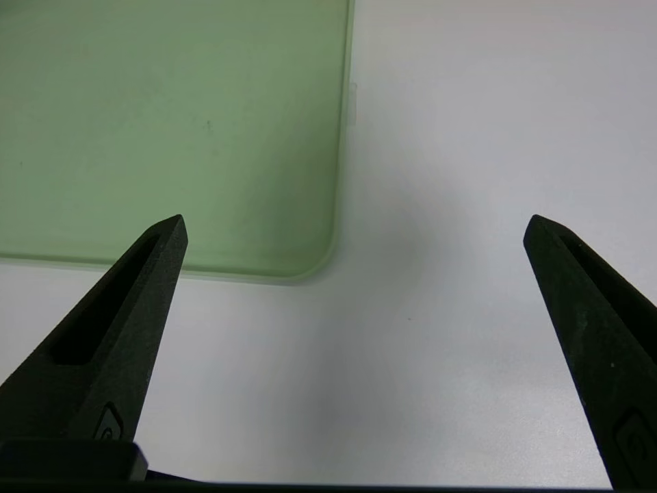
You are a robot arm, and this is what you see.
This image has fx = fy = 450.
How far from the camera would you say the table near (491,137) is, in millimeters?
282 mm
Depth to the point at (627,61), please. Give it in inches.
10.6 in
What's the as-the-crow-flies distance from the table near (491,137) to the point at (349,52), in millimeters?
115 mm
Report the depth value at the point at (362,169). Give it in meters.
0.301 m
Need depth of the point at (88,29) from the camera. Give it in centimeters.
37.5 cm
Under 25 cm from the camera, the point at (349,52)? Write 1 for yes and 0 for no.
0
